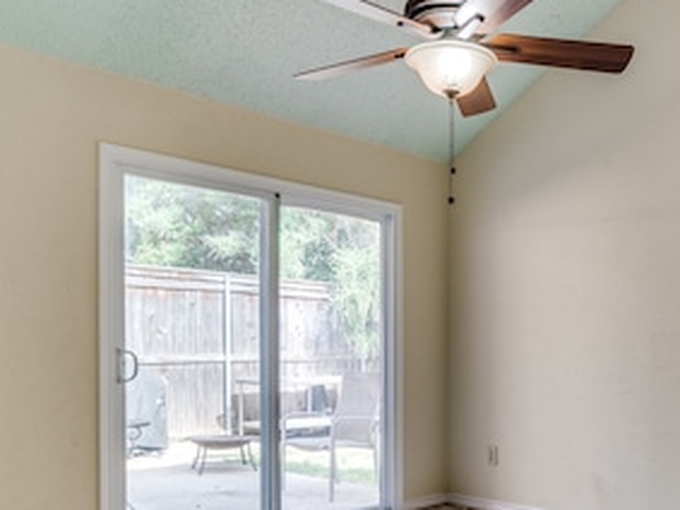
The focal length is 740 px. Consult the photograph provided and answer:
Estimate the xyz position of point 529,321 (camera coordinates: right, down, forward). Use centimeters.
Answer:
(117, 40, 443)

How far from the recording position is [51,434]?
351cm

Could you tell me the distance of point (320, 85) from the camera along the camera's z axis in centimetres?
418

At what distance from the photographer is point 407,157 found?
489 centimetres

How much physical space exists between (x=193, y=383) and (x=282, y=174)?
1.23 m

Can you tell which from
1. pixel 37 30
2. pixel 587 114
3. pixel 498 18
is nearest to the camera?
pixel 498 18

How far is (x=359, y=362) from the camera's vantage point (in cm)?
465

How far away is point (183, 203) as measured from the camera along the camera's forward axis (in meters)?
4.03

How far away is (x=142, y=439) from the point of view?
3.81 metres

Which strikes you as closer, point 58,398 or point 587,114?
point 58,398

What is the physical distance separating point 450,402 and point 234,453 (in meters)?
1.51

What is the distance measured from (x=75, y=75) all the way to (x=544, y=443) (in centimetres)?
307

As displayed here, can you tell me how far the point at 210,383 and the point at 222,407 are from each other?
0.51ft

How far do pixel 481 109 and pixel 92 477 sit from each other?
239 centimetres

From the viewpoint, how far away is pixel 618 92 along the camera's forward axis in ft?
13.4

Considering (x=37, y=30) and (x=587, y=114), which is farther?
(x=587, y=114)

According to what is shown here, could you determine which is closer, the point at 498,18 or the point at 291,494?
the point at 498,18

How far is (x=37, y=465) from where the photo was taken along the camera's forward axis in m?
3.47

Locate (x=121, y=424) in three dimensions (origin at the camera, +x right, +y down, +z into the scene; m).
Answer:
(-0.98, 0.80, 3.66)

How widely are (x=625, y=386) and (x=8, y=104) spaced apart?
10.5 ft

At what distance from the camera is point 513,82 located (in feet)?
14.8

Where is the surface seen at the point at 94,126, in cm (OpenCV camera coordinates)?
(-105, -55, 375)

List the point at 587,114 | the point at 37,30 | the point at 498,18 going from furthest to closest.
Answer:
the point at 587,114, the point at 37,30, the point at 498,18
